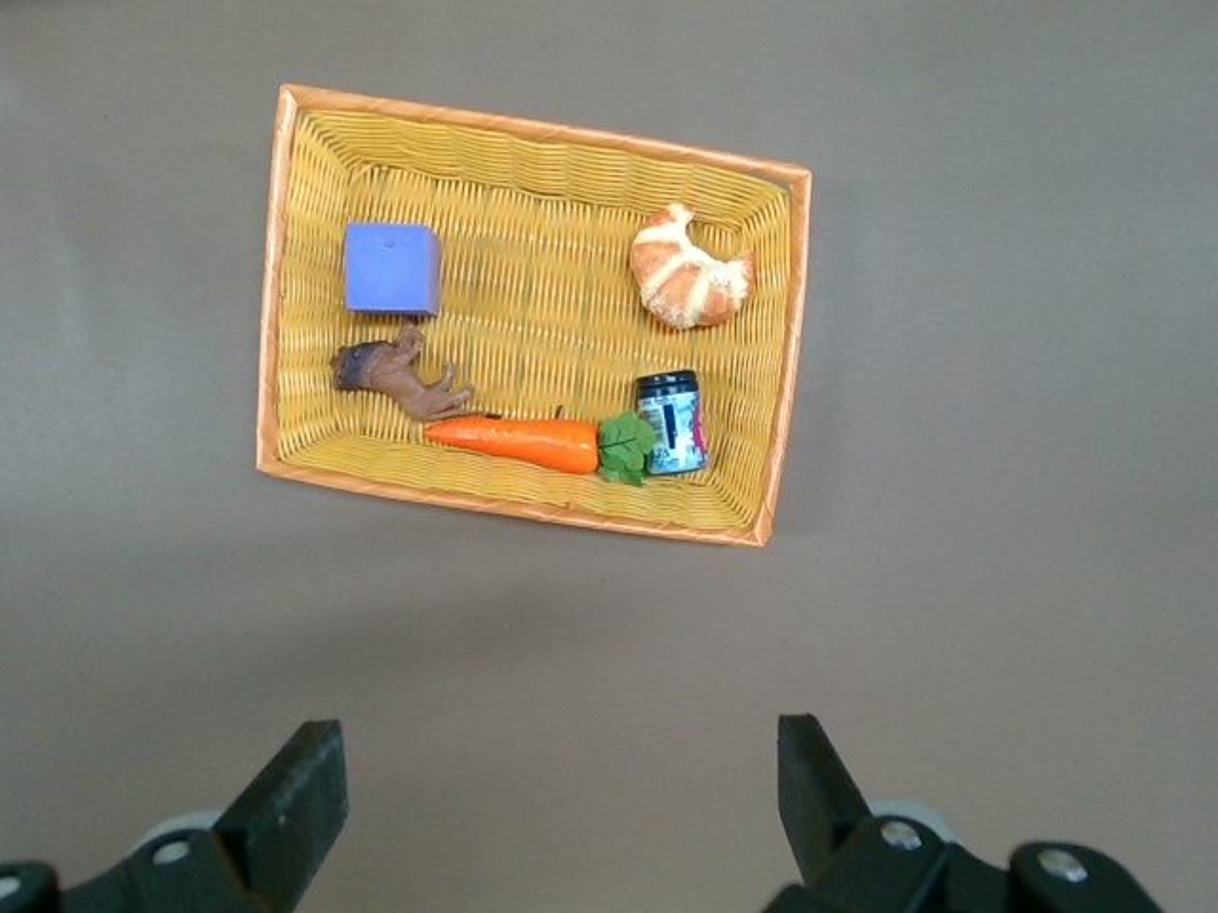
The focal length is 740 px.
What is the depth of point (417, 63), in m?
0.595
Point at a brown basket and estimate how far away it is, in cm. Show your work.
Position in the image: (535, 208)
Edges: (266, 280), (796, 359)
Apparent size = sqrt((796 - 266)**2 + (359 - 280)**2) = 536 px
Physical size ~ 39.5 cm
Depth = focal length * physical size / apparent size = 740 * 39.5 / 536 = 54.5 cm
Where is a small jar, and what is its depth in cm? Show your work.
Position in the image: (670, 400)
Edges: (664, 372), (679, 472)
Apparent size = sqrt((679 - 664)**2 + (472 - 372)**2) = 101 px
Physical size ~ 7.9 cm
Depth = focal length * physical size / apparent size = 740 * 7.9 / 101 = 57.9 cm
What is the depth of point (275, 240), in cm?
52.7
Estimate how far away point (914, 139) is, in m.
0.608
